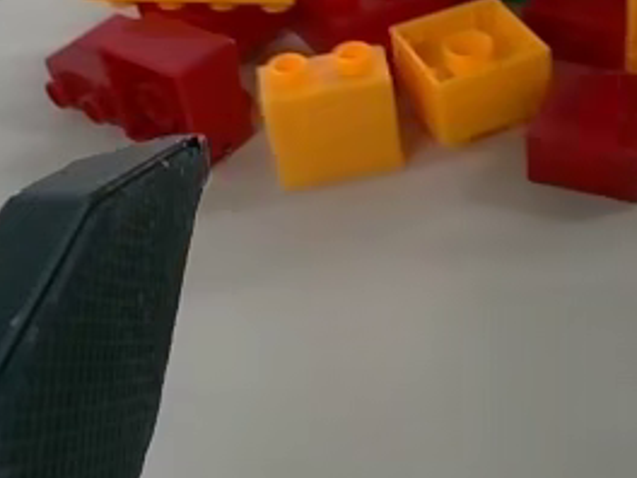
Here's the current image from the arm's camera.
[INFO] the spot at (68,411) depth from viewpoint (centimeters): 7.3
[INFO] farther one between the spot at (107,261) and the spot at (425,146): spot at (425,146)
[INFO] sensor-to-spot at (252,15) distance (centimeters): 27.9
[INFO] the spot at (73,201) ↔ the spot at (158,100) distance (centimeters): 17.6
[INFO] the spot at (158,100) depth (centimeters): 24.9
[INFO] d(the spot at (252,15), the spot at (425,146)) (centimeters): 7.0
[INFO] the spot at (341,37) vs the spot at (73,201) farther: spot at (341,37)
